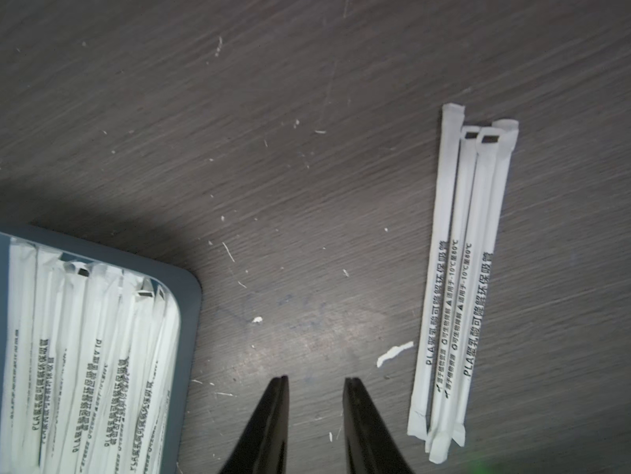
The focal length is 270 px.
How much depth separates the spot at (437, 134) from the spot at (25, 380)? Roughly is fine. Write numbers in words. Seven centimetres
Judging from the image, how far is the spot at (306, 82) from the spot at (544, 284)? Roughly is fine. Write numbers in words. Twenty-one centimetres
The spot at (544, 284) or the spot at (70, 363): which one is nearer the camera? The spot at (544, 284)
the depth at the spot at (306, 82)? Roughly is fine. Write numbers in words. Eighteen centimetres
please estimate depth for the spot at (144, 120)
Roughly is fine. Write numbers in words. Twenty centimetres
